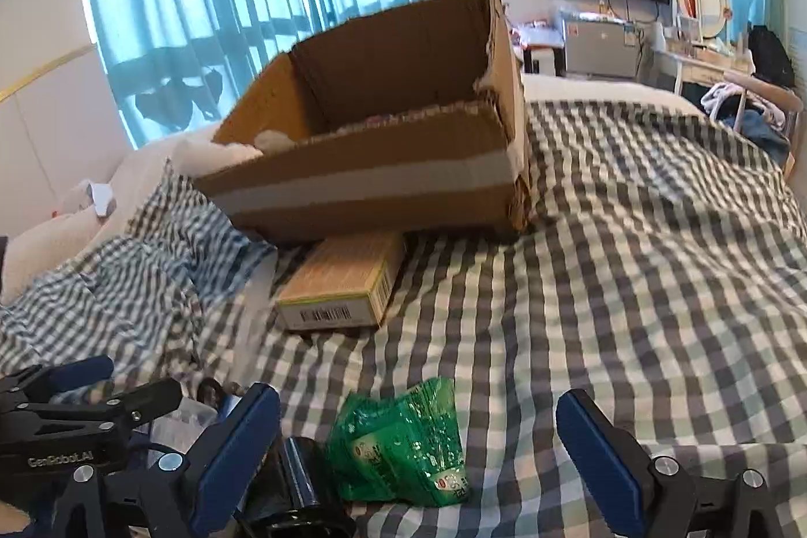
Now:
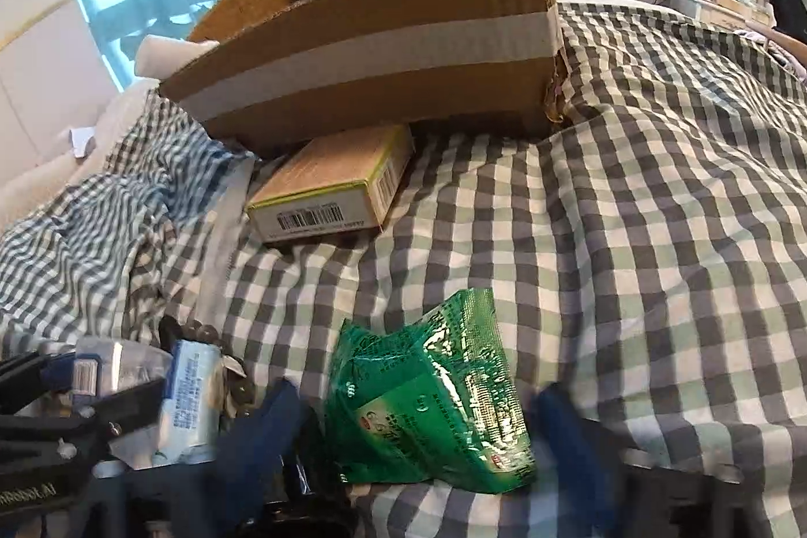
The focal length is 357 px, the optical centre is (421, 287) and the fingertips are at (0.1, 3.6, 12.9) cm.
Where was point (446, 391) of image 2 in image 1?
[414, 433]
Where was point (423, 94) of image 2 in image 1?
[413, 212]
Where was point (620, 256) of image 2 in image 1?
[555, 344]
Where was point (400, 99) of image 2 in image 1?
[395, 213]
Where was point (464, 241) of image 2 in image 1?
[439, 335]
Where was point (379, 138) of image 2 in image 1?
[378, 250]
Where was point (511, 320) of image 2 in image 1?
[467, 391]
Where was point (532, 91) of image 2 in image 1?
[498, 209]
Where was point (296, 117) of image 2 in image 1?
[310, 222]
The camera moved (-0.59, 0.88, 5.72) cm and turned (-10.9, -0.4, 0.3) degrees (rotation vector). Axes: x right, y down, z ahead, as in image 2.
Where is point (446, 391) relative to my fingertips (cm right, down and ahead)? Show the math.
Match in image 1: (414, 433)
Lens distortion: too large to triangulate
Depth by eye ≈ 9.5 cm
Right of the camera = (x - centre x) × depth / focal length = (446 - 421) × 9.5 / 357 = 0.7 cm
Down from the camera = (y - centre y) × depth / focal length = (391 - 287) × 9.5 / 357 = 2.8 cm
Offset = (right, down, depth) - fingertips = (0.7, 2.8, 9.5) - (0.1, 3.6, 12.9) = (0.6, -0.8, -3.4) cm
Between the fingers? maybe
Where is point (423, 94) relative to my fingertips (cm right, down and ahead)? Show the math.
Match in image 1: (413, 212)
Lens distortion: too large to triangulate
Depth by eye ≈ 18.4 cm
Right of the camera ≈ 0.1 cm
Down from the camera ≈ -11.1 cm
Offset = (right, down, depth) - fingertips = (0.1, -11.1, 18.4) - (0.1, 3.6, 12.9) = (0.0, -14.7, 5.5) cm
Between the fingers? no
